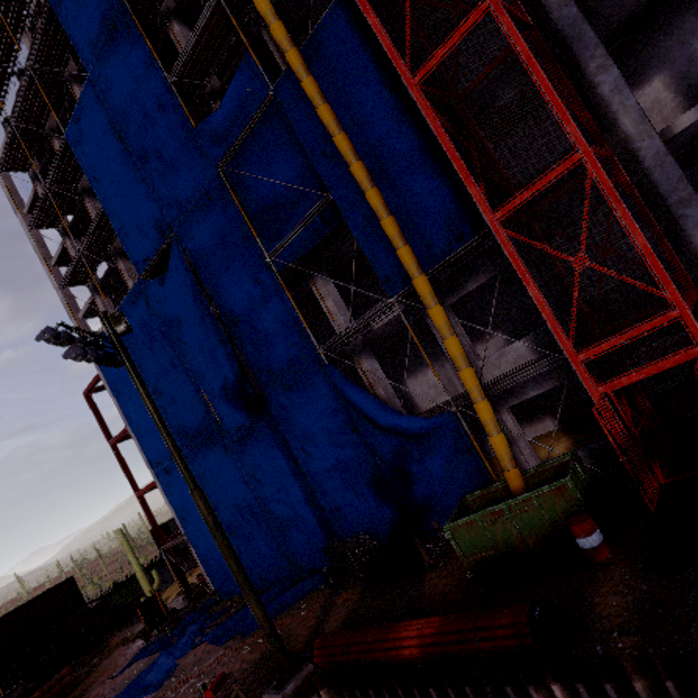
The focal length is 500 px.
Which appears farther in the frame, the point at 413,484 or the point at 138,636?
the point at 138,636

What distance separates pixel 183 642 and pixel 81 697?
21.1ft

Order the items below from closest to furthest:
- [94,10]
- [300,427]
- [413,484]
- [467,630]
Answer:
[467,630]
[413,484]
[300,427]
[94,10]

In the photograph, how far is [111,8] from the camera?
20.9m

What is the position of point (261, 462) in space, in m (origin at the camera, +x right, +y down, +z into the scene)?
(-3.79, 5.05, 22.65)

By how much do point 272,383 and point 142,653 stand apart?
56.2 ft

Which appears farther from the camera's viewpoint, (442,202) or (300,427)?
(300,427)

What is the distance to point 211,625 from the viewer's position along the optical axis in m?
24.4

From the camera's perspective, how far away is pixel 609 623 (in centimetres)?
847

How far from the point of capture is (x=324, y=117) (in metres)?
15.1

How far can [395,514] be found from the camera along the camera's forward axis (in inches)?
719

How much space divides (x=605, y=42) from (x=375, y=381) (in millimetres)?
13621

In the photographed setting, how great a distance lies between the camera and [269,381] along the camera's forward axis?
68.4ft

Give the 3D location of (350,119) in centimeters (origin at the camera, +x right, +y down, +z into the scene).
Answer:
(9, -696, 1520)

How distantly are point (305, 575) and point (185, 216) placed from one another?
16.5m

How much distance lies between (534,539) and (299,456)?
36.6 ft

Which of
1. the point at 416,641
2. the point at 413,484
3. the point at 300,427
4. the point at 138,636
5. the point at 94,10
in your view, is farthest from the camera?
the point at 138,636

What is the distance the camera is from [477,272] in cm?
1584

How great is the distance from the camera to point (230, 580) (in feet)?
89.0

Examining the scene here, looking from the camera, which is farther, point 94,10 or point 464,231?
point 94,10

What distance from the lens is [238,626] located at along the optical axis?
2099 centimetres

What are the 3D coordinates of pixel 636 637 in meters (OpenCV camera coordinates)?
(4.75, 4.77, 7.83)

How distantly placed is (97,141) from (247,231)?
1028 cm
